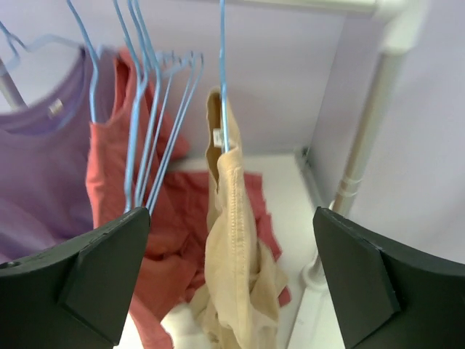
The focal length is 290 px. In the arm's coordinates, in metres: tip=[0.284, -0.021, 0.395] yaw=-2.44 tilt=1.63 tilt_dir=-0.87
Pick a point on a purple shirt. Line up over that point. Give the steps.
Purple shirt: at (46, 210)
Spot straight below the gripper: below the picture
Gap right in the picture ≈ -0.291 m
Gap up in the picture ≈ 0.179 m
Picture right, in the arm's axes = (cos(yaw), sin(yaw)) = (cos(-2.44), sin(-2.44)) = (-0.764, -0.645)
Picture up, in the arm's axes = (-sin(yaw), cos(yaw)) = (0.645, -0.764)
Move = gap right × picture right + gap up × picture up = -0.291 × (-0.764, -0.645) + 0.179 × (0.645, -0.764) = (0.338, 0.051) m
New position = tip + move = (0.284, -0.021) + (0.338, 0.051) = (0.622, 0.030) m
Length of the move = √(0.338² + 0.051²) = 0.342 m
Lined up before moving (within 0.02 m)? 0.342 ≥ 0.02, so no
